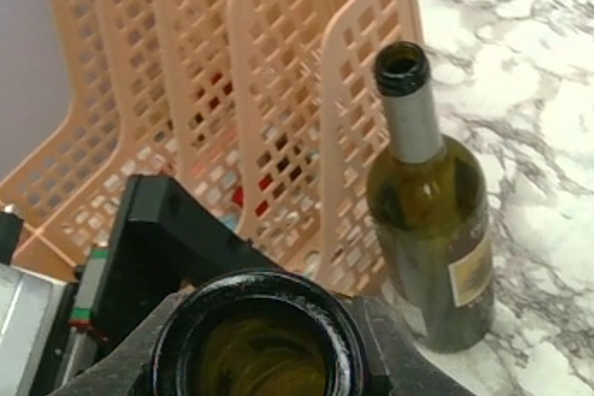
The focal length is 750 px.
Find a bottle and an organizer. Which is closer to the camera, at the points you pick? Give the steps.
Bottle: pixel (426, 176), depth ≈ 42.7 cm
Organizer: pixel (233, 4), depth ≈ 47.6 cm
Compare the depths: 42.7 < 47.6
Closer to the camera: bottle
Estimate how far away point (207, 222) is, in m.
0.285
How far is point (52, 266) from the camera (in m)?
0.654
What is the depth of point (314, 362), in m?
0.117
